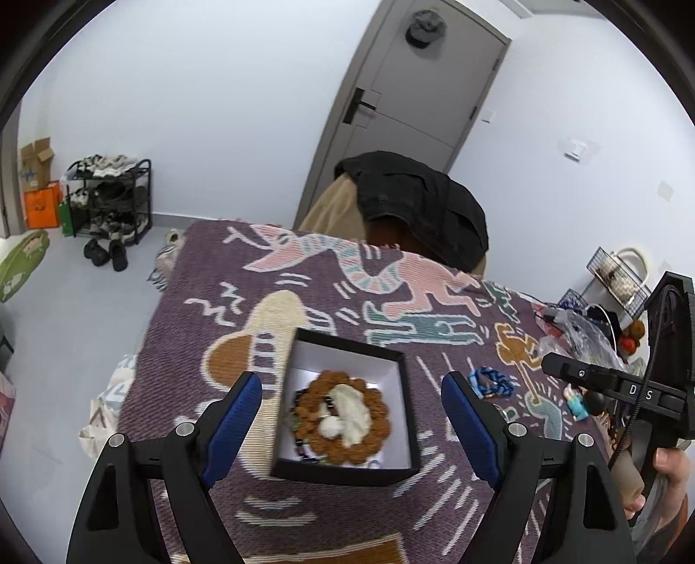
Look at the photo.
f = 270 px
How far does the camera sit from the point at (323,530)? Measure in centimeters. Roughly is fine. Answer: 15
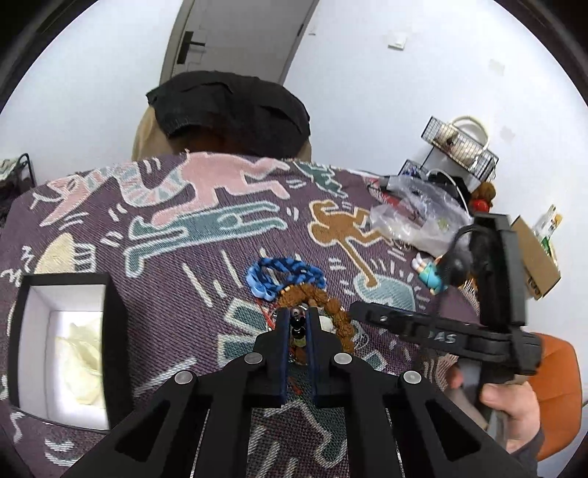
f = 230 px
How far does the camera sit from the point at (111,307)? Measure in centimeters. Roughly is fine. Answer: 12
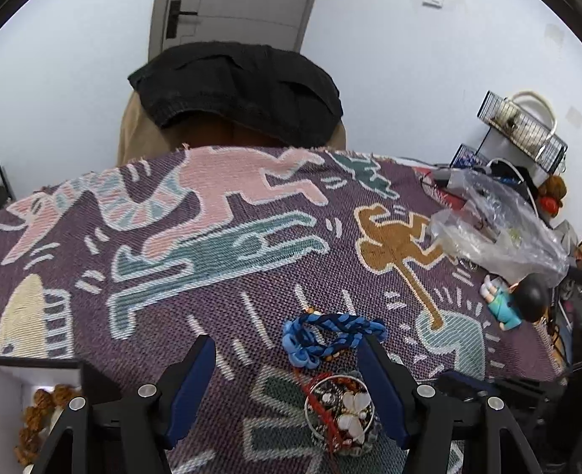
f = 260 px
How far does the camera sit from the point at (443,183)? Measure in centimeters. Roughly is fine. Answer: 48
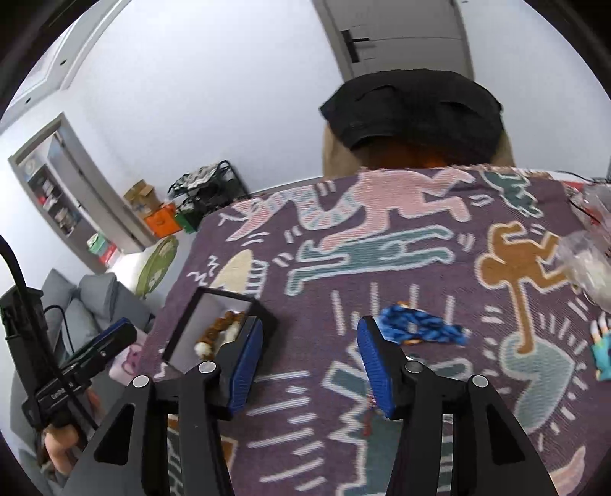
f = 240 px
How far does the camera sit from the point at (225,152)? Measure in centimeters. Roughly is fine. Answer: 164
